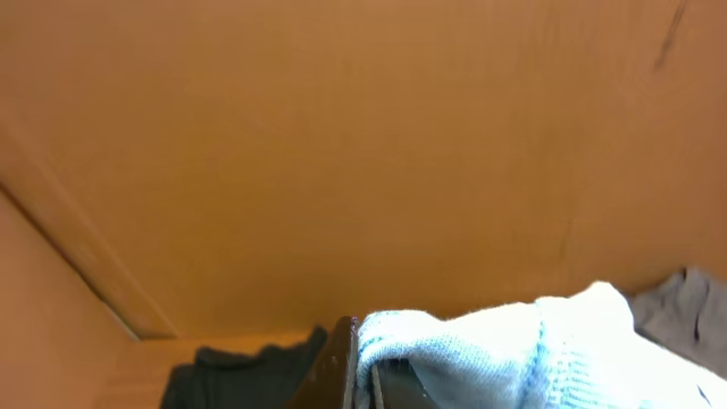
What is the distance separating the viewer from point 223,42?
43.8 centimetres

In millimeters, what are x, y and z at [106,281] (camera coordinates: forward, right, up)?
(700, -496, -145)

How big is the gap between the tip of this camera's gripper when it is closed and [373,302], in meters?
0.679

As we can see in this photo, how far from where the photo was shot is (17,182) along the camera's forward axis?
1.813 feet

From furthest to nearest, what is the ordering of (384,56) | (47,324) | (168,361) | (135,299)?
(168,361) > (135,299) > (47,324) > (384,56)

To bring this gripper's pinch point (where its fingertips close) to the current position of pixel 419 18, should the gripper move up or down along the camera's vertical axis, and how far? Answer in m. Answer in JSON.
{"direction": "up", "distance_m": 0.254}

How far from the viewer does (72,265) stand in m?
0.672

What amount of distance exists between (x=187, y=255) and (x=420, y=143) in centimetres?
45.4

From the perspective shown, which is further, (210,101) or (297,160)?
(297,160)

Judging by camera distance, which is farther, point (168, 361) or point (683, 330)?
point (168, 361)

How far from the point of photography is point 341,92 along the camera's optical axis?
48.6 cm

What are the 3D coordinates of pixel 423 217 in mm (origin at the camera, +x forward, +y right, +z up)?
(623, 98, -20)

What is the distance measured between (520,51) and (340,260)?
1.440 feet

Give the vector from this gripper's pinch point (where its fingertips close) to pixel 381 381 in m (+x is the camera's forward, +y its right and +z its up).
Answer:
(-0.033, 0.004, 0.004)

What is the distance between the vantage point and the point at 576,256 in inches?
27.21

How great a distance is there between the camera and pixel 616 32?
45.7cm

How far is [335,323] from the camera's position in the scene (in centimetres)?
79.3

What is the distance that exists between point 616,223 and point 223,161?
2.188 feet

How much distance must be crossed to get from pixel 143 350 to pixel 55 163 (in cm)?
47.7

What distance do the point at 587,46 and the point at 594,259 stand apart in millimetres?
415

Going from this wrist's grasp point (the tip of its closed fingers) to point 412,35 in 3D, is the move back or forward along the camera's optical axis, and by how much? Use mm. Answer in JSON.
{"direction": "forward", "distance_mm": 350}

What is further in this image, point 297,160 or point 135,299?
point 135,299

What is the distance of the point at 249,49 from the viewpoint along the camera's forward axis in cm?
44.4

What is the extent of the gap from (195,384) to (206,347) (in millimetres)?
85

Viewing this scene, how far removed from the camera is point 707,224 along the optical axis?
65.3 centimetres

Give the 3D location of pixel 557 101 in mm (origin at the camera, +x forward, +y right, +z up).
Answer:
(509, 267, 144)

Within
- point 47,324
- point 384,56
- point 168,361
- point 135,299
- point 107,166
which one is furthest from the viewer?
point 168,361
